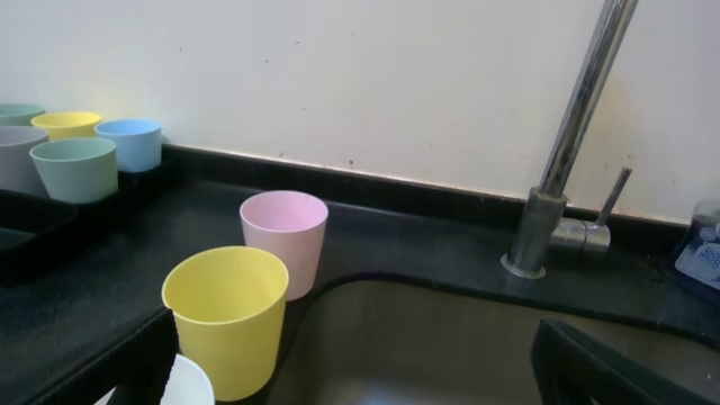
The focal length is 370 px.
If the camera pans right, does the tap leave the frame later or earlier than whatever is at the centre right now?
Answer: Later.
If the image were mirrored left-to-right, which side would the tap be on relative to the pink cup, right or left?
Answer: Left.
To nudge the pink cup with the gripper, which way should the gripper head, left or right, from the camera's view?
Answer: Left.
